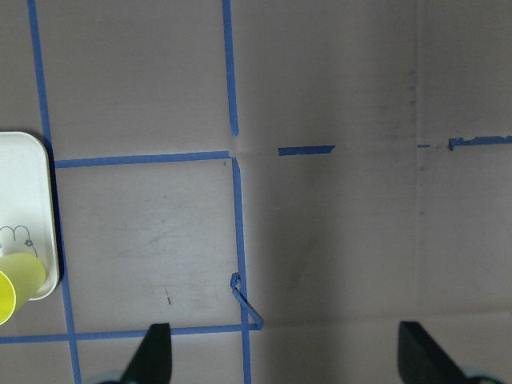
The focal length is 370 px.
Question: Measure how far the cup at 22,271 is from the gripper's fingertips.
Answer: 412 millimetres from the fingertips.

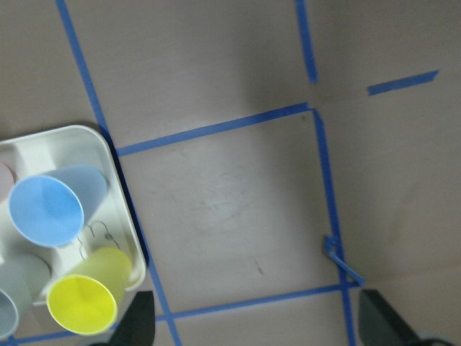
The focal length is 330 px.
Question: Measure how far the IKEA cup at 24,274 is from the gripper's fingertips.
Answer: 354 millimetres from the fingertips.

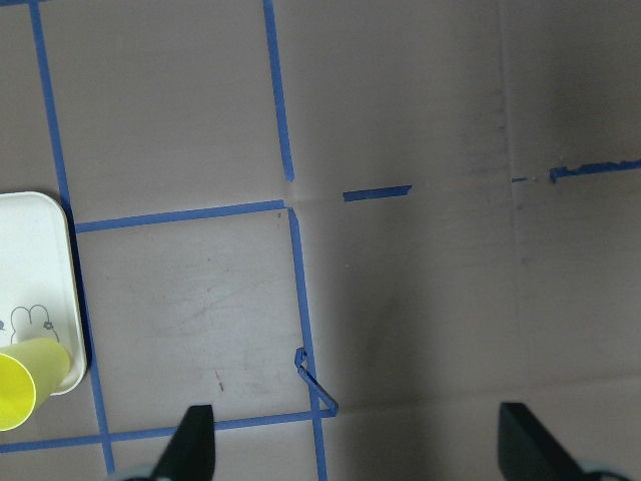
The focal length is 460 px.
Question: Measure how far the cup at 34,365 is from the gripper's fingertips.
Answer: 409 millimetres from the fingertips.

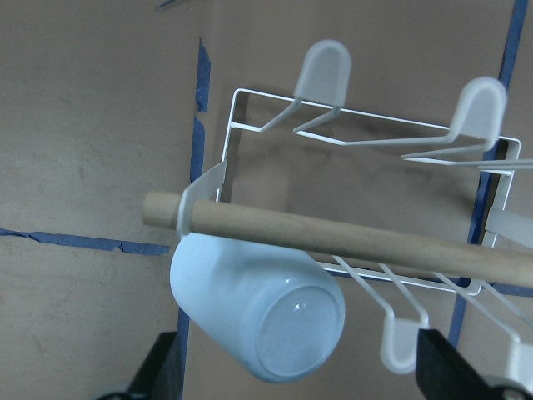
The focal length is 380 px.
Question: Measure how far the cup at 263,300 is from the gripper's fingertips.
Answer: 22 millimetres from the fingertips.

